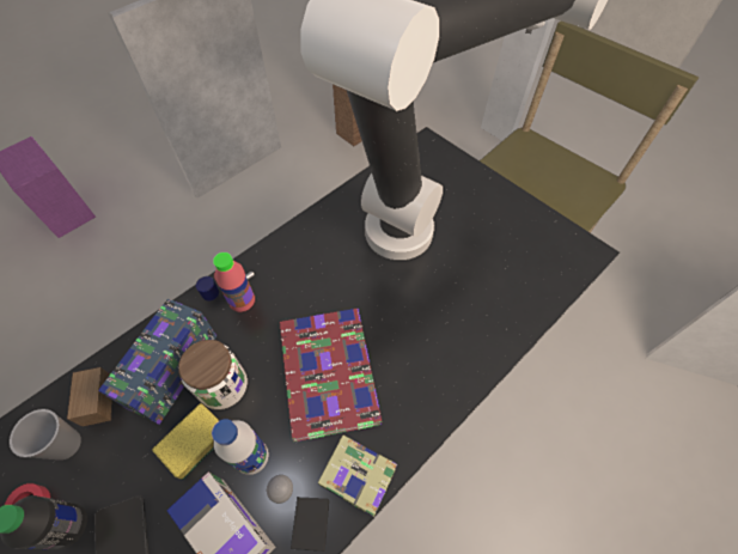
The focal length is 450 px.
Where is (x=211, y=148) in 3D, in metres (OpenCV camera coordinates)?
(-0.699, -0.566, 1.993)

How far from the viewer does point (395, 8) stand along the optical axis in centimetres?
44.7

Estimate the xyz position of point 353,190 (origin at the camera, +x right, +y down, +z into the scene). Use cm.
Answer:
(-3.5, -19.1, 100.4)

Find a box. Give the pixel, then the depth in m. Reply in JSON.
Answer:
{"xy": [358, 475], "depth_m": 0.665}

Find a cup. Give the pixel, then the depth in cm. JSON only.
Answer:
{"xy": [41, 433], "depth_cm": 69.0}

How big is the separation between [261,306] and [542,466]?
115.7 centimetres

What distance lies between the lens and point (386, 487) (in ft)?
2.208

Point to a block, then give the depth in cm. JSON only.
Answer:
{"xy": [89, 397], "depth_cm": 70.7}

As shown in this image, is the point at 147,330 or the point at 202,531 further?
the point at 147,330

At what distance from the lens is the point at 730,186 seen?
2.165 meters

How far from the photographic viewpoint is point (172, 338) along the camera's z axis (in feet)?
2.328

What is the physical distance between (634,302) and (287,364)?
1604mm

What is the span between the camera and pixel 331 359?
0.773m

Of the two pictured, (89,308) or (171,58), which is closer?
(171,58)

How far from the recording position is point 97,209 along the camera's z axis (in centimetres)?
208.0

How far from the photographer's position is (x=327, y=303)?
0.851 meters

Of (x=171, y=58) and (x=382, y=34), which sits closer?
(x=382, y=34)

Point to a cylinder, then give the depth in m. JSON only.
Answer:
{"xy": [207, 287], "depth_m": 0.826}

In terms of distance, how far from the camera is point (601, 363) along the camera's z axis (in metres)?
1.687

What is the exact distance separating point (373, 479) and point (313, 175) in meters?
1.751

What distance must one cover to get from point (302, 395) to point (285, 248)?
316mm
